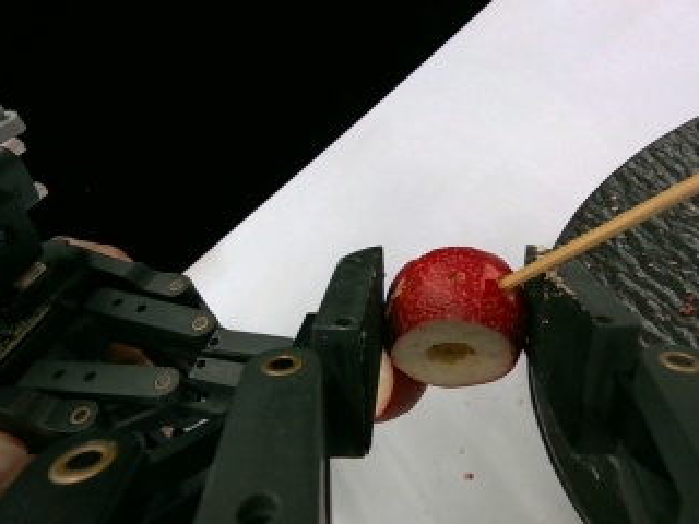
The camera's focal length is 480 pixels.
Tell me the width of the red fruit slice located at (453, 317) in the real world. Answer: Just about 0.027 m.
